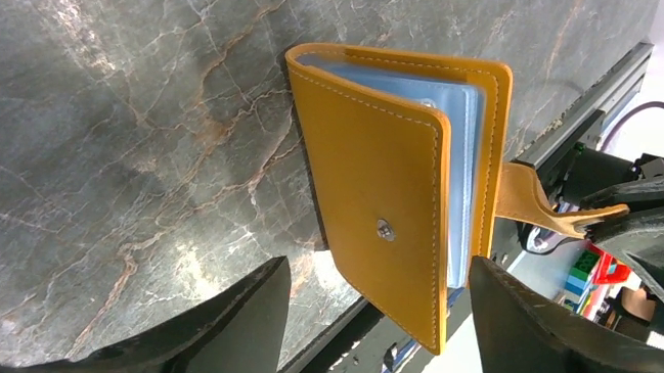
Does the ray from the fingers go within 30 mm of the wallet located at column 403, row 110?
no
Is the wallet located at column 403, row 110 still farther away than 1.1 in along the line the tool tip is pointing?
no
